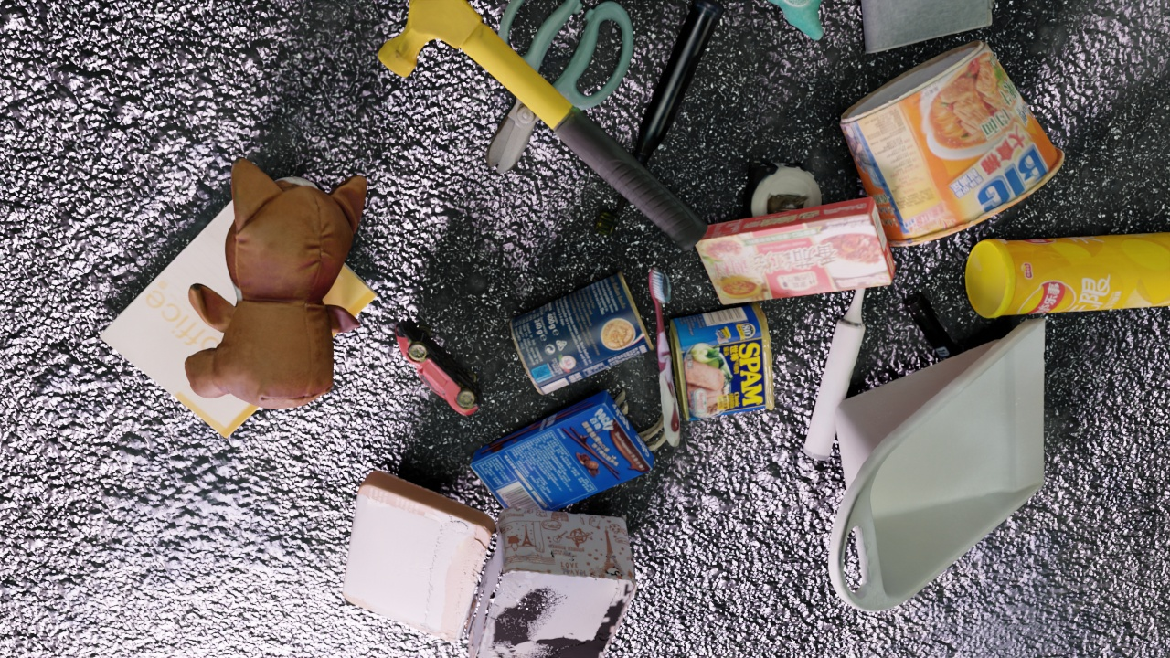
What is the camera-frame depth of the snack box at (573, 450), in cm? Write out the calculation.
Opposite edges: (491, 492), (633, 428)
Physical span across the line of sight ~ 14.8 cm
Apparent span = sqrt((633 - 491)**2 + (492 - 428)**2) = 156 px
Focal length ~ 840 px
Depth = focal length * physical span / apparent span = 840 * 14.8 / 156 = 79.7 cm
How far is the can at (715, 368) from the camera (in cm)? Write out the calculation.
Opposite edges: (716, 310), (733, 413)
Physical span across the line of sight ~ 9.7 cm
Apparent span = sqrt((733 - 716)**2 + (413 - 310)**2) = 104 px
Depth = focal length * physical span / apparent span = 840 * 9.7 / 104 = 78.3 cm
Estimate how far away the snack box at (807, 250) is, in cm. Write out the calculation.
Opposite edges: (705, 269), (885, 240)
Physical span across the line of sight ~ 15.5 cm
Apparent span = sqrt((885 - 705)**2 + (269 - 240)**2) = 182 px
Depth = focal length * physical span / apparent span = 840 * 15.5 / 182 = 71.5 cm
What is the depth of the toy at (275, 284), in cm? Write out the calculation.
Opposite edges: (256, 165), (256, 406)
Physical span across the line of sight ~ 19.9 cm
Apparent span = 406 - 165 = 241 px
Depth = focal length * physical span / apparent span = 840 * 19.9 / 241 = 69.4 cm
